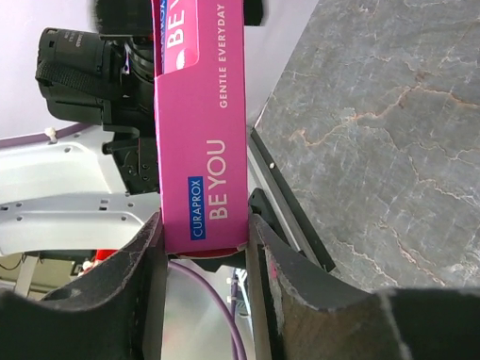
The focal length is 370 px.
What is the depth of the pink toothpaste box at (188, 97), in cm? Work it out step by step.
Actual span ≈ 3.1 cm
Edges: (155, 99), (244, 96)
Apparent span = √((244 - 155)² + (99 - 96)²) = 89 px
Distance = focal length · actual span / apparent span = 370 · 3.1 / 89 = 12.9 cm
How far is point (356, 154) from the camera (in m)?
0.378
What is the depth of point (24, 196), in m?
0.348
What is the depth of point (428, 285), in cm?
26.6
